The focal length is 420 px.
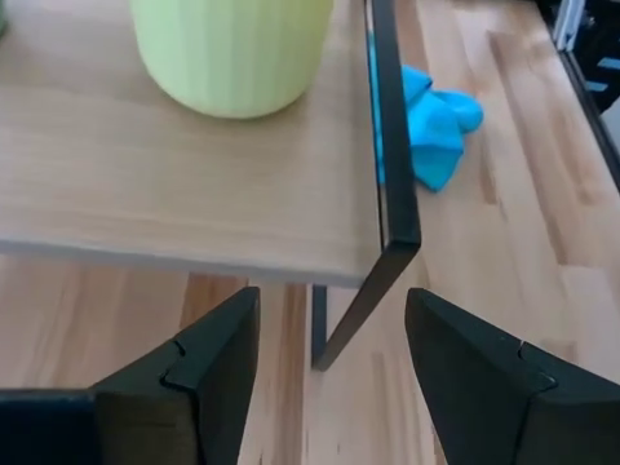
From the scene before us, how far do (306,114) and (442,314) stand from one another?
5.55 inches

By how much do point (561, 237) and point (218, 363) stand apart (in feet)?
1.318

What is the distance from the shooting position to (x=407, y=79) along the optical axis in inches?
15.92

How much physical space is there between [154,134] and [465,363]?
159 mm

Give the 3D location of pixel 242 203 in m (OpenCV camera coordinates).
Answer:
(-0.028, -0.012, 0.173)

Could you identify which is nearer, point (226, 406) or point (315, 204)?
point (226, 406)

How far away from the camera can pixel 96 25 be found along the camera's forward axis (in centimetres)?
21.2

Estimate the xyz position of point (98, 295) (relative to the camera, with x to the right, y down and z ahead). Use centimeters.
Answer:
(-14.7, 4.4, 28.6)

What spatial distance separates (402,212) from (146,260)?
0.096 meters

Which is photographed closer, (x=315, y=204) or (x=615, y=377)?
(x=315, y=204)

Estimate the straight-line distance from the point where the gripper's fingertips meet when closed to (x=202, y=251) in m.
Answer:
0.071

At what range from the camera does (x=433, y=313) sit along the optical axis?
90mm

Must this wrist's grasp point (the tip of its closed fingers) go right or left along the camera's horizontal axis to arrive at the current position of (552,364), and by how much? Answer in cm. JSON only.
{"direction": "right", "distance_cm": 3.1}

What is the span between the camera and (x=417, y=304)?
99mm

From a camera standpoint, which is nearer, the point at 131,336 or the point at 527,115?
the point at 131,336

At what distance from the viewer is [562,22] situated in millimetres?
555

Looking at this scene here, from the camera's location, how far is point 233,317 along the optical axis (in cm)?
8.5

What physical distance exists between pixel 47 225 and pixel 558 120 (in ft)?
1.669

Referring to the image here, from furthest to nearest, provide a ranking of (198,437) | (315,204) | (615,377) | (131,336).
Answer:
1. (615,377)
2. (131,336)
3. (315,204)
4. (198,437)

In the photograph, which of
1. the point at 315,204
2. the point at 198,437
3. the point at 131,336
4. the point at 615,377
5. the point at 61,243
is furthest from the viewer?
the point at 615,377

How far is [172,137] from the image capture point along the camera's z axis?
184mm

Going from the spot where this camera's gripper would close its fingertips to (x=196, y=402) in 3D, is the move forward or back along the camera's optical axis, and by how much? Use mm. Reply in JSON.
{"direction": "back", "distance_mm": 51}

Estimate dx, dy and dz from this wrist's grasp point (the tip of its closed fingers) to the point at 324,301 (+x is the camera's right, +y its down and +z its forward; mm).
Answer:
(3, 32, 204)

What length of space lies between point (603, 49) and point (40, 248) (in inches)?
31.56

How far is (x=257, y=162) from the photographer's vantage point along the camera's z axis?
0.185 meters

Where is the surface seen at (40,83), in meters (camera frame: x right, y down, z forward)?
(-0.123, -0.068, 0.187)

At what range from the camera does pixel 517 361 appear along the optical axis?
0.224 feet
